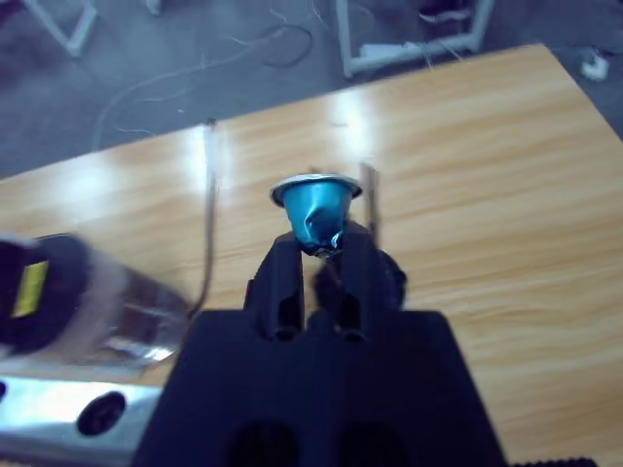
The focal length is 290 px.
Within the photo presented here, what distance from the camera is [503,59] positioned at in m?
0.479

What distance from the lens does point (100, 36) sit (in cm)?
238.5

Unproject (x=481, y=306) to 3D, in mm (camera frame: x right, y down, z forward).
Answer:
(184, 69, 328)

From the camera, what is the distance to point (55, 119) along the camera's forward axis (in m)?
1.969

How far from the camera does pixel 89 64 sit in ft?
7.236

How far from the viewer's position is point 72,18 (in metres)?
2.555

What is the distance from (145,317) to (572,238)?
0.486 m

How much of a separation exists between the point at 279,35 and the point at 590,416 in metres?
2.382

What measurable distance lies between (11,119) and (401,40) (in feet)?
9.448

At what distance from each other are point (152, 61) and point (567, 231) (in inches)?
103.74

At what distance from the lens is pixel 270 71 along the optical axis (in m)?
1.804

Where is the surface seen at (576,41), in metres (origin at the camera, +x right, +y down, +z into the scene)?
(1.366, -1.091, 1.461)

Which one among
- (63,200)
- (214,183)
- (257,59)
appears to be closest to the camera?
(214,183)

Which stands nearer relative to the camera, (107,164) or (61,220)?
(61,220)

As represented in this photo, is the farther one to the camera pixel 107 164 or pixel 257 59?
pixel 257 59

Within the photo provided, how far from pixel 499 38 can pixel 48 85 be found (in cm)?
319.0

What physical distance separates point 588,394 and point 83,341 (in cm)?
46.4

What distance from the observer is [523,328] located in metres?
0.312

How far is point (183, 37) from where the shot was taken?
2137 mm

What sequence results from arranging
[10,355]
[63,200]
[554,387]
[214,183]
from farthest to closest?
1. [63,200]
2. [214,183]
3. [554,387]
4. [10,355]

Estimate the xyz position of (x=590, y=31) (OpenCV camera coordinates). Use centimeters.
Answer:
(147.3, -117.1, 147.6)

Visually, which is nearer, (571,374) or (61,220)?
(571,374)

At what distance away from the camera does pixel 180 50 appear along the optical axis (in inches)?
81.52
